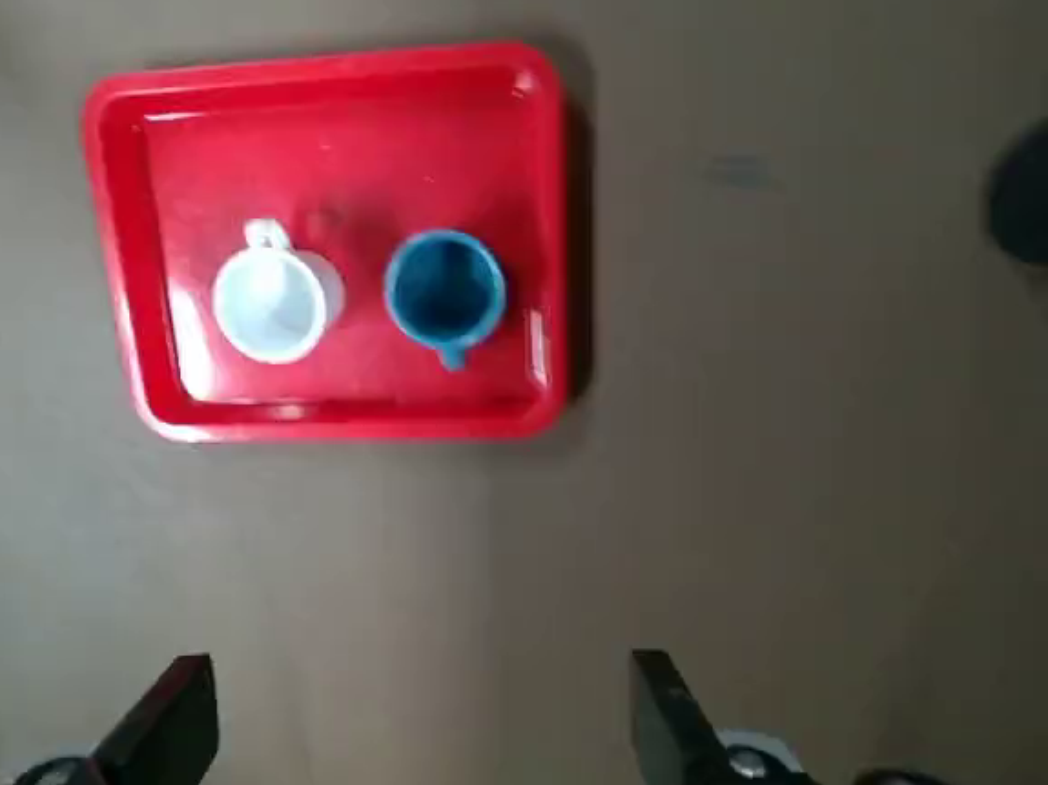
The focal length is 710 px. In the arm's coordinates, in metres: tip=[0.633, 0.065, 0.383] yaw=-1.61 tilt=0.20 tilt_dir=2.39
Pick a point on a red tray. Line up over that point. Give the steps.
Red tray: pixel (365, 152)
Where the gripper would land: (524, 349)
Offset right in the image ≈ -0.112 m
Offset up in the image ≈ 0.141 m
Image right, in the arm's axes = (cos(yaw), sin(yaw)) = (cos(-1.61), sin(-1.61)) = (-0.039, -0.999)
Image up, in the arm's axes = (-sin(yaw), cos(yaw)) = (0.999, -0.039)
Move = offset right × image right + offset up × image up = -0.112 × (-0.039, -0.999) + 0.141 × (0.999, -0.039) = (0.145, 0.106) m
Target = tip + move = (0.633, 0.065) + (0.145, 0.106) = (0.778, 0.171) m
Distance to move = √(0.145² + 0.106²) = 0.180 m
Lined up already (within 0.02 m)? 0.180 ≥ 0.02, so no
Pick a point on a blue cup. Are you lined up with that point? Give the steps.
Blue cup: pixel (441, 281)
Where the gripper would land: (524, 349)
Offset right in the image ≈ -0.059 m
Offset up in the image ≈ 0.051 m
Image right, in the arm's axes = (cos(yaw), sin(yaw)) = (cos(-1.61), sin(-1.61)) = (-0.039, -0.999)
Image up, in the arm's axes = (-sin(yaw), cos(yaw)) = (0.999, -0.039)
Move = offset right × image right + offset up × image up = -0.059 × (-0.039, -0.999) + 0.051 × (0.999, -0.039) = (0.053, 0.057) m
Target = tip + move = (0.633, 0.065) + (0.053, 0.057) = (0.686, 0.122) m
Distance to move = √(0.053² + 0.057²) = 0.078 m
Lined up (within 0.02 m)? 0.078 ≥ 0.02, so no
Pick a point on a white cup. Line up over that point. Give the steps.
White cup: pixel (276, 290)
Where the gripper would land: (524, 349)
Offset right in the image ≈ -0.175 m
Offset up in the image ≈ 0.046 m
Image right, in the arm's axes = (cos(yaw), sin(yaw)) = (cos(-1.61), sin(-1.61)) = (-0.039, -0.999)
Image up, in the arm's axes = (-sin(yaw), cos(yaw)) = (0.999, -0.039)
Move = offset right × image right + offset up × image up = -0.175 × (-0.039, -0.999) + 0.046 × (0.999, -0.039) = (0.053, 0.173) m
Target = tip + move = (0.633, 0.065) + (0.053, 0.173) = (0.686, 0.238) m
Distance to move = √(0.053² + 0.173²) = 0.181 m
Lined up already (within 0.02 m)? 0.181 ≥ 0.02, so no
